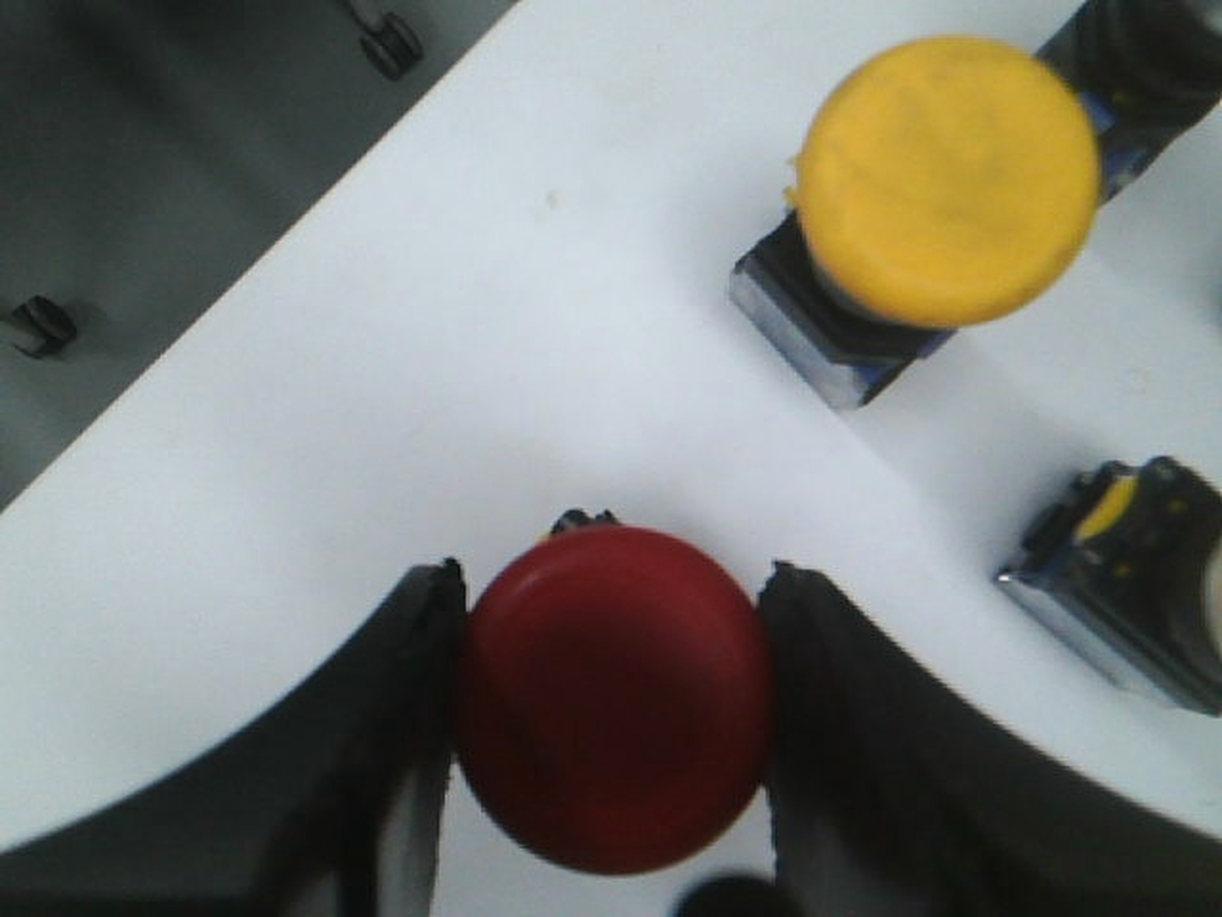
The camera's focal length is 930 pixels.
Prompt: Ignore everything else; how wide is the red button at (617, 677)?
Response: 3.6 cm

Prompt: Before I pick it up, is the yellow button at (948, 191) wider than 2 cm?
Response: yes

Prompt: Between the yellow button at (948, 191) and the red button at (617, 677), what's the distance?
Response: 7.6 cm

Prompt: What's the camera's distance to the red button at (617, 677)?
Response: 10.6 cm

